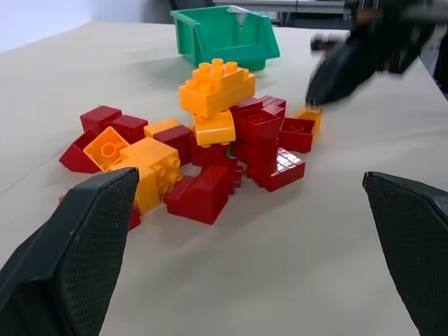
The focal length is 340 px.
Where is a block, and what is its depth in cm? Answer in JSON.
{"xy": [98, 120], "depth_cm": 29.3}
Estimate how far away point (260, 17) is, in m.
0.510
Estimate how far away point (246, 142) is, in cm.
26.2
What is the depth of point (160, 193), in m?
0.243
